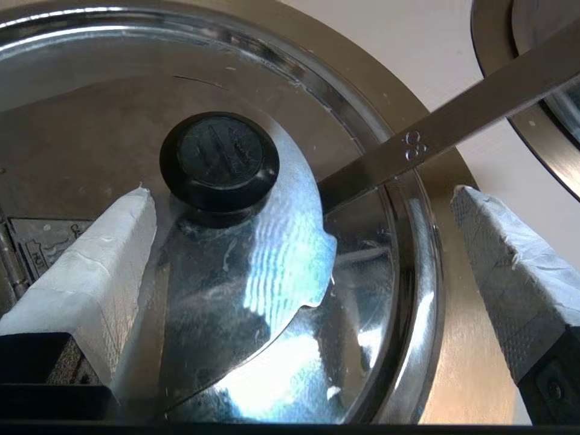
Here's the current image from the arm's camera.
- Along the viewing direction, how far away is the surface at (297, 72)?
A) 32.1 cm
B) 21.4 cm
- B)
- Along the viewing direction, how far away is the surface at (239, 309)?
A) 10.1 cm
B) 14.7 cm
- B)
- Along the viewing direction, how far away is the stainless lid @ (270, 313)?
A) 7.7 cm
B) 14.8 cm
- B)
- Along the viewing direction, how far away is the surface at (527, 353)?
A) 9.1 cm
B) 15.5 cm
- A)
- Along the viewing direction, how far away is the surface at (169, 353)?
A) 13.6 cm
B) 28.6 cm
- A)
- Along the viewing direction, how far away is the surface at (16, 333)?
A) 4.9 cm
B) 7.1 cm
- B)
